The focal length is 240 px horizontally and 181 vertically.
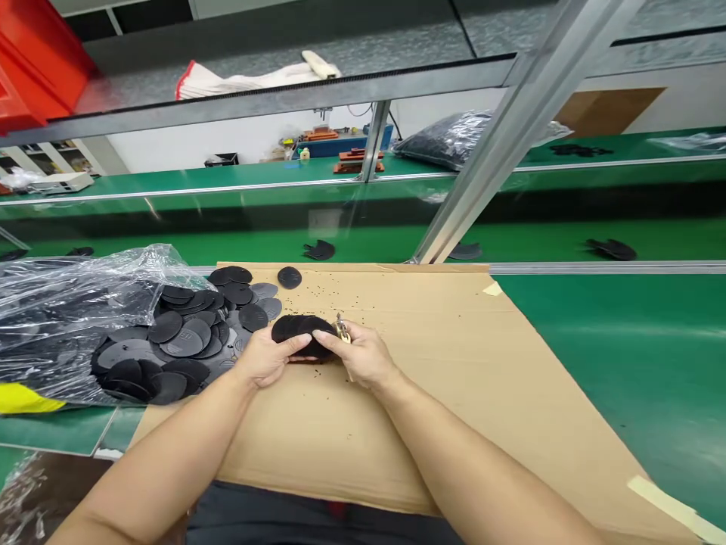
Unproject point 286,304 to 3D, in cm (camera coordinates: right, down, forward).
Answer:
(-14.1, 8.2, 44.2)

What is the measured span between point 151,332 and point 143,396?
0.374 ft

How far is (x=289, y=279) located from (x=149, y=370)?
1.039 ft

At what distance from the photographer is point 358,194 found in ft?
3.443

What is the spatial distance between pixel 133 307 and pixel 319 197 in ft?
5.200

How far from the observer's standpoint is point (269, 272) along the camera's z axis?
1.612 ft

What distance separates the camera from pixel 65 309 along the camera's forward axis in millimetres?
210

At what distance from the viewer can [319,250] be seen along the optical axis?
1.916ft

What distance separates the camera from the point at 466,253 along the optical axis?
2.070ft

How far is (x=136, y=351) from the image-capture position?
261 millimetres

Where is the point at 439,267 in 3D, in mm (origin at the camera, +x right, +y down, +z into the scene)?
(137, -14, 562)

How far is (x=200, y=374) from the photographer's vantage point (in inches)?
11.30

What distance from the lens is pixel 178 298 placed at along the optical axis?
1.148 ft

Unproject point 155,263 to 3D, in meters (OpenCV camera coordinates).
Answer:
(-0.325, -0.020, 0.296)

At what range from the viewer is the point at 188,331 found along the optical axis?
30.1 centimetres
